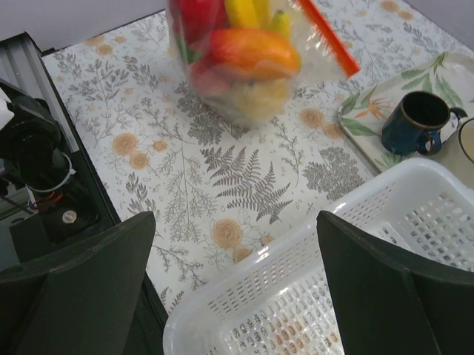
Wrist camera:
Sorting detections by x ascending, would the dark blue cup come after or before an object sitting exactly at the image centre?
A) after
B) before
-> A
Of left or right, which half of the picture contains the dark blue cup?
A) left
B) right
-> B
In a per-half count of items, which half's total, left or right, does the cream mug add to?
A) left
B) right
-> B
After giving the photo a quarter turn to the left, is the gripper below or above the cream mug?
A) below
B) above
-> A
